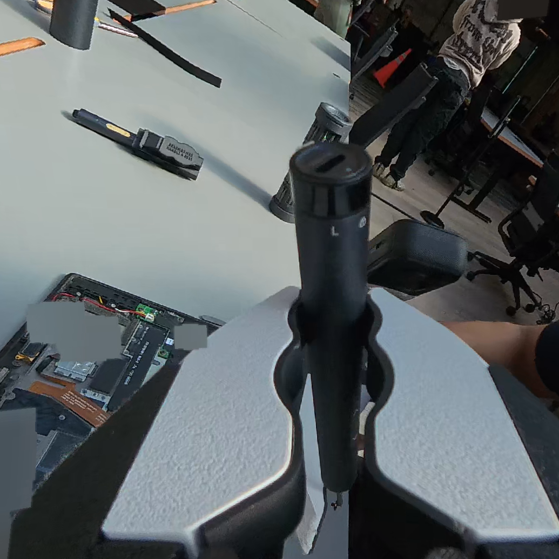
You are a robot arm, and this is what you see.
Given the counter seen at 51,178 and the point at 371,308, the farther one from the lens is the counter seen at 51,178.
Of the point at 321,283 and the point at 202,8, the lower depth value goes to the point at 321,283.
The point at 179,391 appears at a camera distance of nine centimetres.
